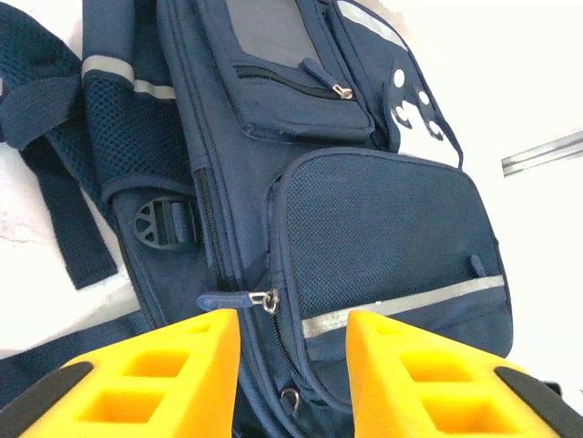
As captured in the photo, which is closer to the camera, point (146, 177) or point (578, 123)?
point (146, 177)

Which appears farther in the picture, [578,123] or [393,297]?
[578,123]

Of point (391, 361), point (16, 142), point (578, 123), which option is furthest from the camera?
point (578, 123)

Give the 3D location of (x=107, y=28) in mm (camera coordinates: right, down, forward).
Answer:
(-110, -113, 212)

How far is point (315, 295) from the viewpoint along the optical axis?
183mm

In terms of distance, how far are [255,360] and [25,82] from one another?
0.190 meters

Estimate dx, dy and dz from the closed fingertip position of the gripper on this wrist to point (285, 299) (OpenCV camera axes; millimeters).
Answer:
(-3, 12, 85)

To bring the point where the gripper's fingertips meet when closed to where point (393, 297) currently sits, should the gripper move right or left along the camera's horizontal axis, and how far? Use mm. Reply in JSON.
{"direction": "right", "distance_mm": 63}

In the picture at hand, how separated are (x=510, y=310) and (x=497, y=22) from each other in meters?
0.363

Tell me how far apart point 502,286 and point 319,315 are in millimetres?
209

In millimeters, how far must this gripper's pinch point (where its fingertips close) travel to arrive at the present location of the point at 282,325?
90

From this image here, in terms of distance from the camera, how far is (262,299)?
0.185 meters

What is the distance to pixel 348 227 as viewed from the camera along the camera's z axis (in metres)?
0.210

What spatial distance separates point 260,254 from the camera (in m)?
0.196

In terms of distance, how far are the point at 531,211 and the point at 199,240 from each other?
71.7cm

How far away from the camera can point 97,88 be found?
195 mm

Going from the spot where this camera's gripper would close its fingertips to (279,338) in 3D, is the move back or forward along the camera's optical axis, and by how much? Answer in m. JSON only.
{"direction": "forward", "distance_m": 0.088}

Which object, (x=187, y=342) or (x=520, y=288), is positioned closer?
(x=187, y=342)

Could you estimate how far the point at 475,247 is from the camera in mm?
297

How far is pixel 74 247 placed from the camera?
0.208m

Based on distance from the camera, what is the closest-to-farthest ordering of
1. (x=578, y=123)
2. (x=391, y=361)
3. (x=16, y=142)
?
(x=391, y=361), (x=16, y=142), (x=578, y=123)

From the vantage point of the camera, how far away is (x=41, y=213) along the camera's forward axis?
20.7cm

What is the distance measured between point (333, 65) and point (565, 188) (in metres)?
0.610

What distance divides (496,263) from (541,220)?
47.1cm

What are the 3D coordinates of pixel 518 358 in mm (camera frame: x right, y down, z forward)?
(363, 223, 561)

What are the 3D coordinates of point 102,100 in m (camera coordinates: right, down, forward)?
(-0.104, -0.064, 0.195)

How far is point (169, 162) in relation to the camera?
8.48 inches
